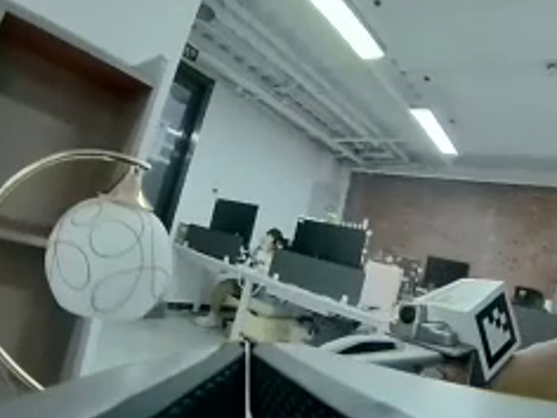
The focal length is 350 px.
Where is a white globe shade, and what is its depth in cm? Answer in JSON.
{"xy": [109, 260], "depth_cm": 30.3}
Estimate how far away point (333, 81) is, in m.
3.864
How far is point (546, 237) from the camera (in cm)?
380.5
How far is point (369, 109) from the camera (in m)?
4.333
